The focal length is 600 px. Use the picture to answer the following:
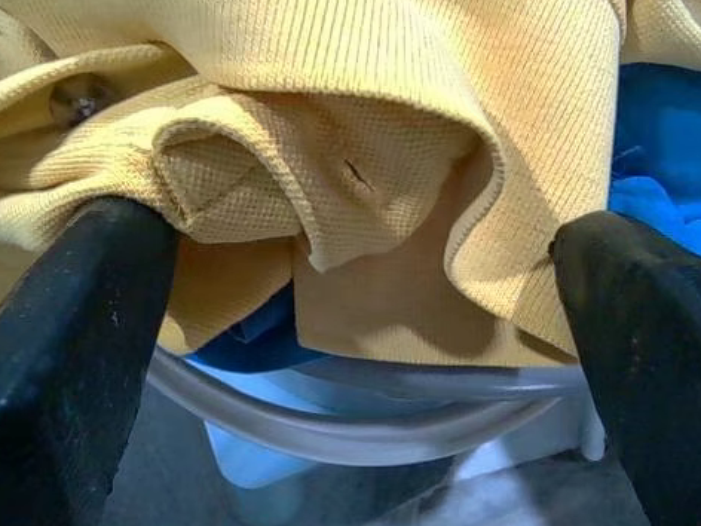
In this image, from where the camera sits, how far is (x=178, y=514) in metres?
0.684

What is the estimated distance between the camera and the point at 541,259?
0.347 ft

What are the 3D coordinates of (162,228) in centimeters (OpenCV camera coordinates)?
(-2.8, -0.5, 8.8)

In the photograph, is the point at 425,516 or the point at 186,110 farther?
the point at 425,516

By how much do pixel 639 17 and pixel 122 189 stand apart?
100 mm

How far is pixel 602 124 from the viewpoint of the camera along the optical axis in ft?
0.352

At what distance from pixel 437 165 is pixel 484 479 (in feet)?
2.259

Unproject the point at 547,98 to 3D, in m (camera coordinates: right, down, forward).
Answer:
(0.035, -0.029, 0.106)

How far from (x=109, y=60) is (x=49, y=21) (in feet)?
0.048

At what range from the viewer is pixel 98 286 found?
0.226 feet

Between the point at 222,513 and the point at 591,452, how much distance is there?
43.1 cm

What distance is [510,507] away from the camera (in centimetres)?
70.6

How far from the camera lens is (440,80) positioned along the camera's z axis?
80 mm

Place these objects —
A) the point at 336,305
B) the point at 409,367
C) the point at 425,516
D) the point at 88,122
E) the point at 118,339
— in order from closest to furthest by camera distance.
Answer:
the point at 118,339
the point at 88,122
the point at 336,305
the point at 409,367
the point at 425,516

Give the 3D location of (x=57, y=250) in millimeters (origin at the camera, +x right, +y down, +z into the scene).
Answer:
(-38, -2, 74)

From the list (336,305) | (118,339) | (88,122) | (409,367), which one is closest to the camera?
(118,339)

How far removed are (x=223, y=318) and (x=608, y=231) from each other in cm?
6.9

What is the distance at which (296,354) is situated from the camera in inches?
5.93

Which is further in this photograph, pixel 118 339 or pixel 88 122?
pixel 88 122

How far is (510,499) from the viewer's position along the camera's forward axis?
709 mm

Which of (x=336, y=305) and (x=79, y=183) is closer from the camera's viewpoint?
(x=79, y=183)

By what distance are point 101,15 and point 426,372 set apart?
0.375ft

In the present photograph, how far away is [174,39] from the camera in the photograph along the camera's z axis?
0.279ft
